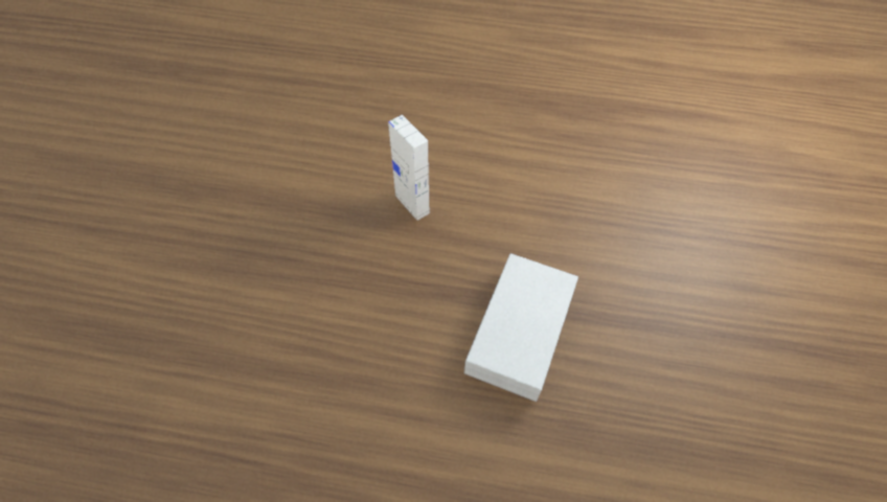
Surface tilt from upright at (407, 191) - 0°
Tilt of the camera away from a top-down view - 33°
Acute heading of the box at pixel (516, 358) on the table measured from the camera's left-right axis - 68°
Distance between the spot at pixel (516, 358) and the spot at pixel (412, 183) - 207 millimeters
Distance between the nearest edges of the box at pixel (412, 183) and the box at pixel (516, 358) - 111 millimeters
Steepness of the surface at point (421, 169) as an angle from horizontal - 90°
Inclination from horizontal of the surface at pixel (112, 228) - 0°
